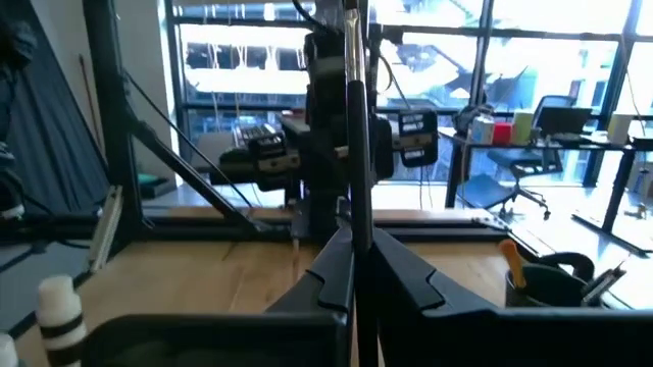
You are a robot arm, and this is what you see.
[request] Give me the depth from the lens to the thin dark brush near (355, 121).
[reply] 10.0 cm
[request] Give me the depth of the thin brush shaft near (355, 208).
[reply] 9.5 cm
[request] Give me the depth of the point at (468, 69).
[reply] 350.5 cm
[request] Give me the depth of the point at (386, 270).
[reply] 7.6 cm
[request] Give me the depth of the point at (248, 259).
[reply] 56.7 cm
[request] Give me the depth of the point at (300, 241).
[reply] 63.0 cm
